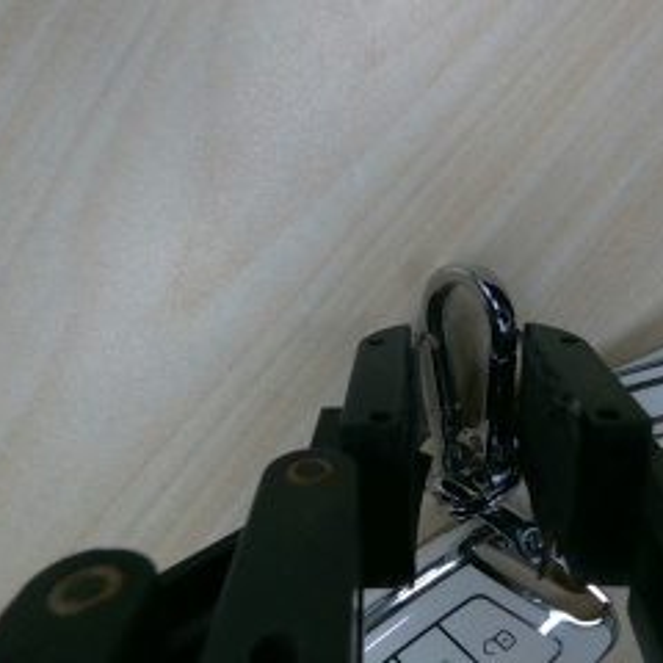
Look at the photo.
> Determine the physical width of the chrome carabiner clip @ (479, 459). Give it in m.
0.012m.
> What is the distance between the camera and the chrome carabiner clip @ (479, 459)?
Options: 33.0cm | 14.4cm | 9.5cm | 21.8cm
9.5cm
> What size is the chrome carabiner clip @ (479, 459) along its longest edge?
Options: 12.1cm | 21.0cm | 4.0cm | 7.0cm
4.0cm
